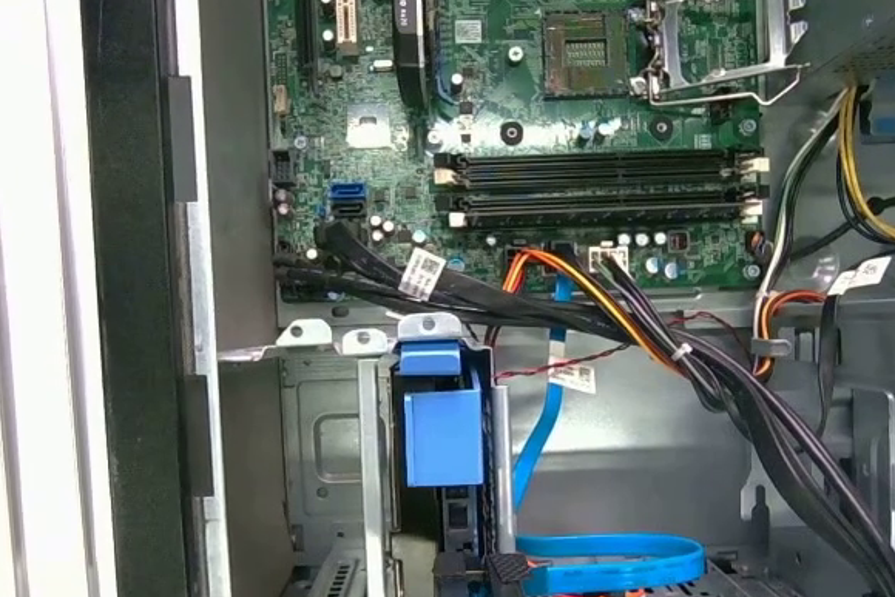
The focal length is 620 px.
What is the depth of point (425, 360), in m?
0.164
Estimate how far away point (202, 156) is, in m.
0.156
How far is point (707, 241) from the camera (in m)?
0.305
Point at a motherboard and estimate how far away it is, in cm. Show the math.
Position in the image: (474, 116)
Endpoints: (272, 129), (759, 129)
Apparent span = 759 − 272 = 487 px
Actual span ≈ 24.1 cm
Distance from the camera = focal length × actual span / apparent span = 620 × 24.1 / 487 = 30.7 cm
